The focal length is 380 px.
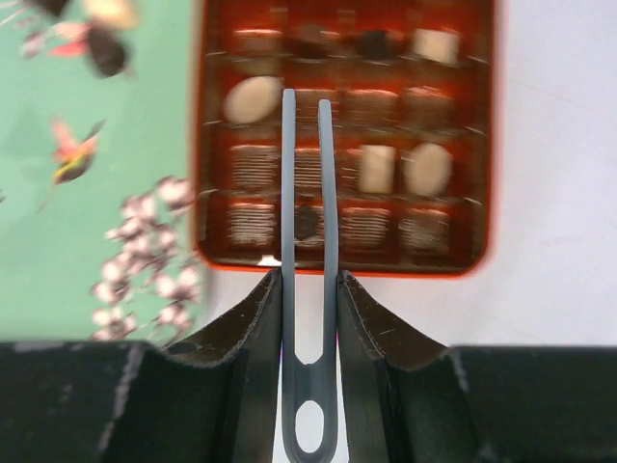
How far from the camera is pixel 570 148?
27.3 cm

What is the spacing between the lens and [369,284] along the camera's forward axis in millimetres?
280

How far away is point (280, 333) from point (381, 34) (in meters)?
0.207

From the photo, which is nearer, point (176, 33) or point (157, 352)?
point (157, 352)

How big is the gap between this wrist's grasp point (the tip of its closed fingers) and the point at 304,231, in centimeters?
12.0

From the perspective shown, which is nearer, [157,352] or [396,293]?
[157,352]

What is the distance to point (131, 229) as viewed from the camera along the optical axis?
0.936ft

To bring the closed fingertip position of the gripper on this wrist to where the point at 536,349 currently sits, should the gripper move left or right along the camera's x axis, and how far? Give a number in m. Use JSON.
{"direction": "right", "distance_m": 0.022}

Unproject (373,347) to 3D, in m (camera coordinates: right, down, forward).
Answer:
(0.012, 0.023, 0.075)

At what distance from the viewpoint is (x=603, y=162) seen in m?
0.272

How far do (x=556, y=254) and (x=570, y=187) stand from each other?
5.0 cm

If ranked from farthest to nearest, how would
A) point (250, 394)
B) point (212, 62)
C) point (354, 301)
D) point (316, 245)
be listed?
point (316, 245), point (212, 62), point (354, 301), point (250, 394)

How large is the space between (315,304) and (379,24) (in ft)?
0.644

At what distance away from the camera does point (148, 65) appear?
281 mm

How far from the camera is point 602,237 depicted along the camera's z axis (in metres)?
0.272

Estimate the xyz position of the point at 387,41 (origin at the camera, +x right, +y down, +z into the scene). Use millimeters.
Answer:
(48, -124, 241)

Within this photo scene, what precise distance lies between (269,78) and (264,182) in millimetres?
72

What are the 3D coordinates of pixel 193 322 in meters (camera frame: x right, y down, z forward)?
(-0.091, 0.067, 0.285)

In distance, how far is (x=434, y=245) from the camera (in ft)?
0.890

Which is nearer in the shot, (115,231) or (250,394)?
(250,394)

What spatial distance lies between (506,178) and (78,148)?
1.057ft

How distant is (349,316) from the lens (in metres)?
0.098

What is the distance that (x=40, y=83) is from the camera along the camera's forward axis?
0.933ft

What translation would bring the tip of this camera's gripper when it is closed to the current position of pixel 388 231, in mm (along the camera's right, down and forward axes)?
(55, -18, 123)

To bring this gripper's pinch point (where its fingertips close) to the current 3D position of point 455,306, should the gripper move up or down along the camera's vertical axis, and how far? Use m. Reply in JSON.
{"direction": "down", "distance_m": 0.037}

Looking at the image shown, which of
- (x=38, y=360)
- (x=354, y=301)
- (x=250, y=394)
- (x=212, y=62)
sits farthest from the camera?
(x=212, y=62)

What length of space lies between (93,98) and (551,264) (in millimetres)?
364
